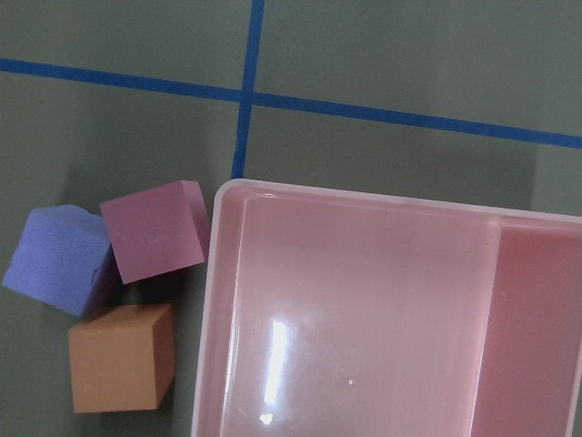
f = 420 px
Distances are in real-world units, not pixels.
The distance of the spot at pixel <514, 307> from the spot at pixel <186, 284> is about 0.27 metres.
The range from the camera to the spot at pixel <186, 284> is 0.36 metres.
In the depth comparison of the spot at pixel <146, 330> and the spot at pixel <3, 406>, the closer one is the spot at pixel <146, 330>.
The z-distance from the camera to the spot at pixel <15, 132> is 0.34 metres.
Seen from the camera, the spot at pixel <537, 272> lies at a depth of 0.32 metres.
The range from the camera to the spot at pixel <144, 362> is 0.31 metres.
The distance separating the spot at pixel <15, 132> and the spot at pixel <3, 406> is roughly 0.24 metres.
